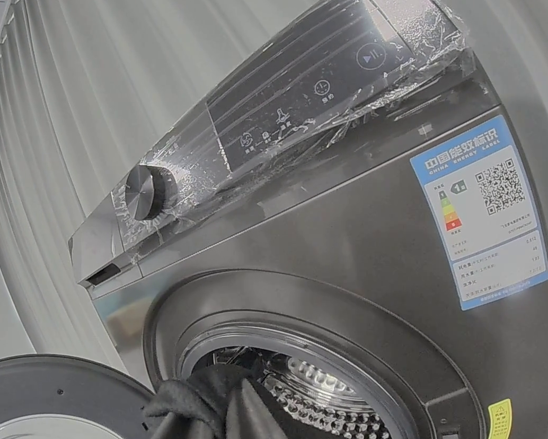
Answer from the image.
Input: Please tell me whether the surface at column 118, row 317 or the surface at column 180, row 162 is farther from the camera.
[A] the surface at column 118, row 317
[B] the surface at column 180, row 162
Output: [A] the surface at column 118, row 317
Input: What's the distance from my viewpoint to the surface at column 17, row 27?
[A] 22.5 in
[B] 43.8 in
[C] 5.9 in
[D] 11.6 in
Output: [B] 43.8 in
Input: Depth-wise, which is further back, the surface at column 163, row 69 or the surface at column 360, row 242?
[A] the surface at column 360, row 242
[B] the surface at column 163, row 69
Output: [B] the surface at column 163, row 69
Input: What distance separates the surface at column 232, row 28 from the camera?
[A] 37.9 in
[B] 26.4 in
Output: [B] 26.4 in
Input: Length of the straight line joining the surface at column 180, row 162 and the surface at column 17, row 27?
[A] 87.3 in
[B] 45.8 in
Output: [A] 87.3 in
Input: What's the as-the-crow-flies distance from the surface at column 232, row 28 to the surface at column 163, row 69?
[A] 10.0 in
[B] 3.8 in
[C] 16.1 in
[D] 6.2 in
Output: [A] 10.0 in
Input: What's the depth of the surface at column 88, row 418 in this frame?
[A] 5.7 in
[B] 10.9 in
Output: [B] 10.9 in
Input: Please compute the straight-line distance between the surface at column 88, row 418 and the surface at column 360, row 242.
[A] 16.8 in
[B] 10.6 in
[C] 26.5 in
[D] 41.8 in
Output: [A] 16.8 in
